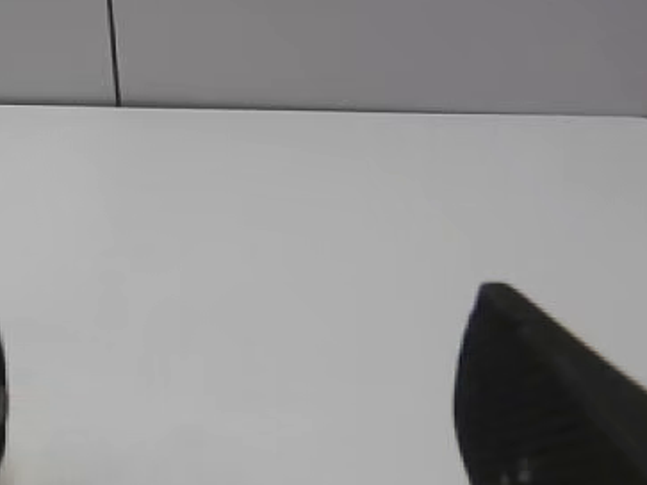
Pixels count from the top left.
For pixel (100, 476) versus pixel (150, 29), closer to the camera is pixel (100, 476).
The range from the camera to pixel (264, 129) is 58 centimeters.
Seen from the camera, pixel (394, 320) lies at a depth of 46 centimeters.
